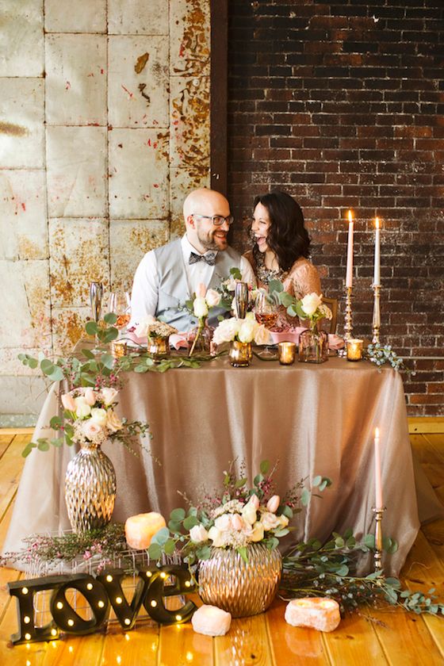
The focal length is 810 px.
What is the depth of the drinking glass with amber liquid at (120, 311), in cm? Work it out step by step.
Endpoints: (120, 292), (119, 330)
Physical size ~ 15.7 cm
Size in pixels = sqrt((120 - 119)**2 + (330 - 292)**2) = 38 px
Depth = focal length * physical size / size in pixels = 810 * 15.7 / 38 = 334.7 cm
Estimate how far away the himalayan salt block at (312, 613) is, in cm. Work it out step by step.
Endpoints: (285, 608), (340, 618)
Physical size ~ 18.1 cm
Size in pixels = sqrt((340 - 285)**2 + (618 - 608)**2) = 56 px
Depth = focal length * physical size / size in pixels = 810 * 18.1 / 56 = 261.8 cm
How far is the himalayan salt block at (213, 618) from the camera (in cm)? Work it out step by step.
Endpoints: (191, 620), (231, 620)
Physical size ~ 12.9 cm
Size in pixels = 231 - 191 = 40 px
Depth = focal length * physical size / size in pixels = 810 * 12.9 / 40 = 261.2 cm
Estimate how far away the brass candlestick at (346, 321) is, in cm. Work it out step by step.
Endpoints: (351, 287), (344, 357)
Physical size ~ 28.5 cm
Size in pixels = sqrt((351 - 344)**2 + (357 - 287)**2) = 70 px
Depth = focal length * physical size / size in pixels = 810 * 28.5 / 70 = 329.8 cm
